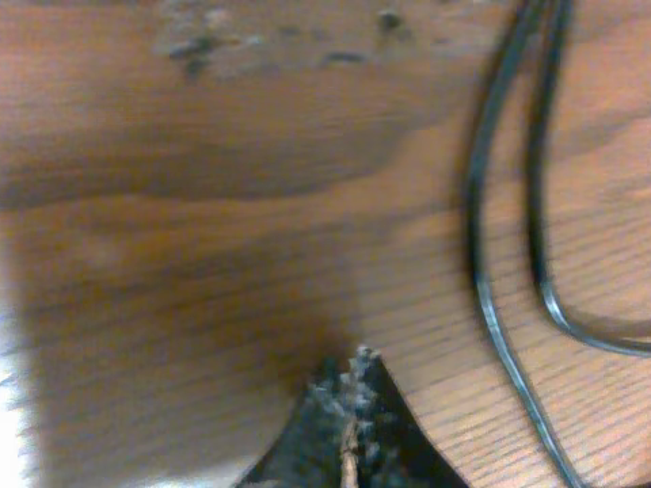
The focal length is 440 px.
distance camera to point (x=263, y=416) (millimeters): 94
farther of point (x=398, y=395) and point (x=494, y=71): point (x=494, y=71)
measured depth of point (x=101, y=201) (millimeters): 77
point (x=301, y=130) z-depth (millimeters): 87
lens-to-point (x=79, y=466) distance (millimeters): 84
point (x=263, y=416) → point (x=494, y=71) length (millimeters): 92
d(point (x=511, y=433), point (x=101, y=201)) (millimeters): 116
